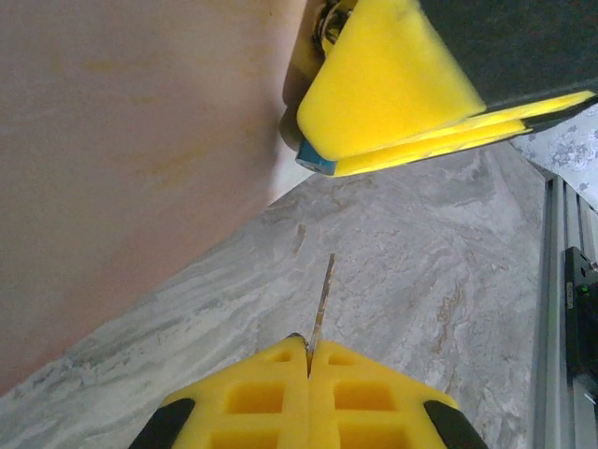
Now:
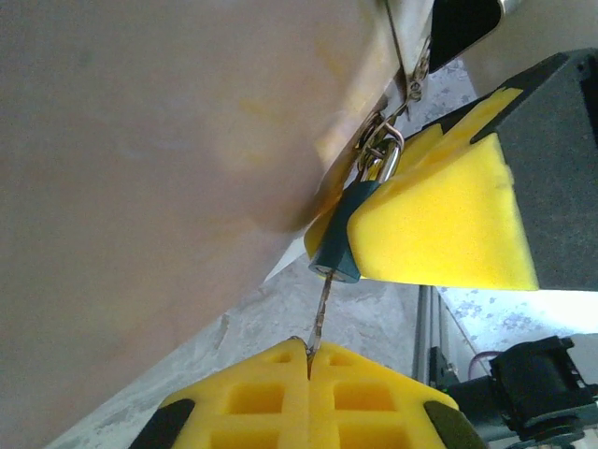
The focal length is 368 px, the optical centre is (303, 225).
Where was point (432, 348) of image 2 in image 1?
[567, 249]
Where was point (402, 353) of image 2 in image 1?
[522, 254]
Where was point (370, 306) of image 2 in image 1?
[474, 210]
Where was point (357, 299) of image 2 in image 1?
[455, 204]
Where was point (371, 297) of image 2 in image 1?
[475, 202]
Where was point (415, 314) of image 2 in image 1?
[540, 216]
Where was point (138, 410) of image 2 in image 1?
[227, 299]
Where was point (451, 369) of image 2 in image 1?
[596, 269]
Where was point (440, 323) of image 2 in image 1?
[581, 224]
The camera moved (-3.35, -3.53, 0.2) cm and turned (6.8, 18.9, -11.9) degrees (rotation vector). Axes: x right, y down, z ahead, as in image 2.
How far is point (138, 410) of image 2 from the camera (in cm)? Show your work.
In image 1: (227, 299)
Lens distortion: small
Without the rotation = (227, 299) rotated by (-6.8, -18.9, 11.9) degrees = (59, 326)
Disparity in y = 326 - 410 = -84 px
Pixels from centre = 326 - 225 = 101 px
Depth = (focal length * move down - pixels from centre * move ahead) / disparity = (368 * (-3.53) - 101 * 0.2) / (-84) = (-1299.04 - 20.2) / (-84) = -1319.24 / (-84) = 15.7 cm
